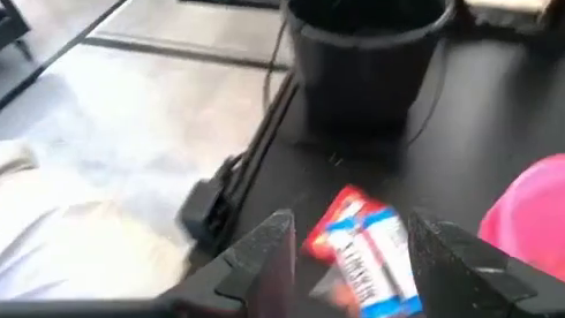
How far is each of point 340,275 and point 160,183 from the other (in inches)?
49.97

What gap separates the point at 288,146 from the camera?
44.4cm

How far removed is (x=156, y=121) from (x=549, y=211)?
165.4 centimetres

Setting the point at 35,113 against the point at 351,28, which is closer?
the point at 351,28

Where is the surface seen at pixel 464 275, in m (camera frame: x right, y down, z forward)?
(0.037, 0.024, 0.072)

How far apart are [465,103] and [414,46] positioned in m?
0.172

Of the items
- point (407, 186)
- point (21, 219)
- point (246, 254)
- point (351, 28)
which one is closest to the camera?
point (246, 254)

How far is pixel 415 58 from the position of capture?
356 mm

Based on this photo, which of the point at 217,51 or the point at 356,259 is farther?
the point at 217,51

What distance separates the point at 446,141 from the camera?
0.425 m

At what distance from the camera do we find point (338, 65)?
1.183 ft

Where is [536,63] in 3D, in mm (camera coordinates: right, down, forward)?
(364, -137, 505)

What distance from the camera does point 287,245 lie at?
9.6 centimetres

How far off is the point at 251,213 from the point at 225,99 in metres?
1.451

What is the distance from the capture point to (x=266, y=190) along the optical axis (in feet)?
1.327

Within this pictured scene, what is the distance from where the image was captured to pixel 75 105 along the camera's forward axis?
6.088ft

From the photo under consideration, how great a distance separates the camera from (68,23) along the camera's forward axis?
2.381m
